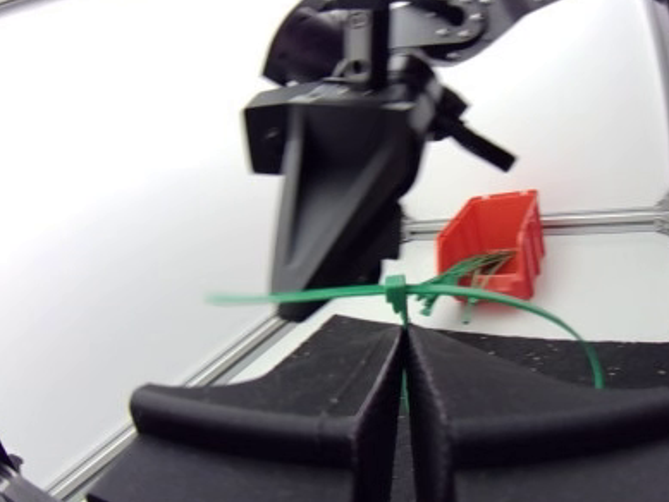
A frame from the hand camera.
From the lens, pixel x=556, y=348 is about 0.43 m away.
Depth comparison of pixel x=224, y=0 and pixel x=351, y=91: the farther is pixel x=224, y=0.
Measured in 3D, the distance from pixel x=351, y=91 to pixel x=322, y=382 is 0.12 m.
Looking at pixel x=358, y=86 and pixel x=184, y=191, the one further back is pixel x=184, y=191.
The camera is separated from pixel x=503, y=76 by 0.68 m.
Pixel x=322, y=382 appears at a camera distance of 0.06 m.
